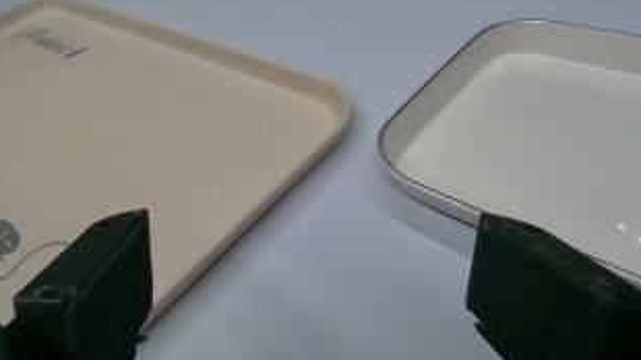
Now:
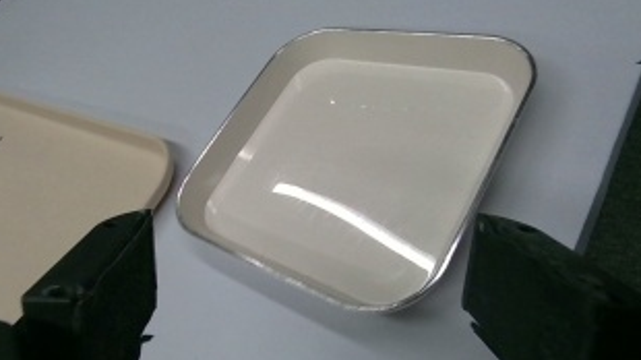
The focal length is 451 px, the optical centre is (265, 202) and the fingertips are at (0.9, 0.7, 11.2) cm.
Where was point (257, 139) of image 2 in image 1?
[453, 110]
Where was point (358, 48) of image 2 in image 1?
[569, 46]
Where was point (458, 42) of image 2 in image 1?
out of view
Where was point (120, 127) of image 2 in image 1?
[272, 63]
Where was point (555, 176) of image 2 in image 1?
out of view
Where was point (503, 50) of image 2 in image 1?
out of view
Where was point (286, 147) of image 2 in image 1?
[486, 125]
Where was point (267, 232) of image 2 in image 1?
[474, 195]
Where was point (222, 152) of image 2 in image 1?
[418, 112]
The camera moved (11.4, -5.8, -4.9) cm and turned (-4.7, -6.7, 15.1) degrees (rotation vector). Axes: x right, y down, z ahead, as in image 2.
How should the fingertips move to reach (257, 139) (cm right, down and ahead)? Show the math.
In image 1: (453, 110)
Lens distortion: small
With the camera's turn undone = (453, 110) rotated by (4.7, 6.7, -15.1) degrees = (485, 7)
Shift in x = 485 - 257 = 228 px
Pixels from centre = 485 - 265 = 220 px
Depth = (focal length × move right - pixels from centre × move ahead) / shift = (451 × 11.4 - 220 × (-4.9)) / 228 = (5141.4 - (-1078)) / 228 = 6219.4 / 228 = 27.3 cm
Right of the camera = (x - centre x) × depth / focal length = (257 - 265) × 27.3 / 451 = -0.5 cm
Down from the camera = (y - centre y) × depth / focal length = (139 - 202) × 27.3 / 451 = -3.8 cm
Offset = (right, down, depth) - fingertips = (-0.5, -3.8, 27.3) - (0.9, 0.7, 11.2) = (-1.4, -4.5, 16.1) cm
Is that point where the fingertips would close? no
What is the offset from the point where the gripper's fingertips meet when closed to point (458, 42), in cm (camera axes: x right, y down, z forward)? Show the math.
In image 1: out of view, so can't triangulate
Depth ≈ 22.7 cm
Right of the camera = (x - centre x) × depth / focal length = (458 - 265) × 22.7 / 451 = 9.7 cm
Down from the camera = (y - centre y) × depth / focal length = (42 - 202) × 22.7 / 451 = -8.1 cm
Offset = (right, down, depth) - fingertips = (9.7, -8.1, 22.7) - (0.9, 0.7, 11.2) = (8.8, -8.8, 11.5) cm
Is that point where the fingertips would close? no
